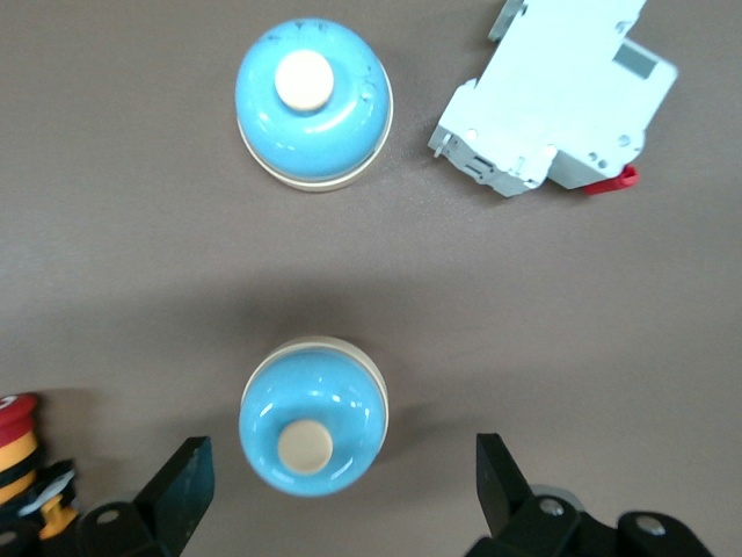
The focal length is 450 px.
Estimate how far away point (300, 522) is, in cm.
20.5
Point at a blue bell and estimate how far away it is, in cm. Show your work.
Pixel: (314, 416)
Opposite edges: (313, 337), (313, 497)
Apparent size = 497 - 337 = 160 px
True size ≈ 6.3 cm
Distance from the camera = focal length * true size / apparent size = 450 * 6.3 / 160 = 17.7 cm
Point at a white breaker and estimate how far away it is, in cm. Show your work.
Pixel: (559, 98)
Opposite edges: (491, 56), (645, 133)
Apparent size = sqrt((645 - 491)^2 + (133 - 56)^2) = 172 px
True size ≈ 6.1 cm
Distance from the camera = focal length * true size / apparent size = 450 * 6.1 / 172 = 16.0 cm
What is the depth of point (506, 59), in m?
0.156
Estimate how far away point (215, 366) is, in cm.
19.9
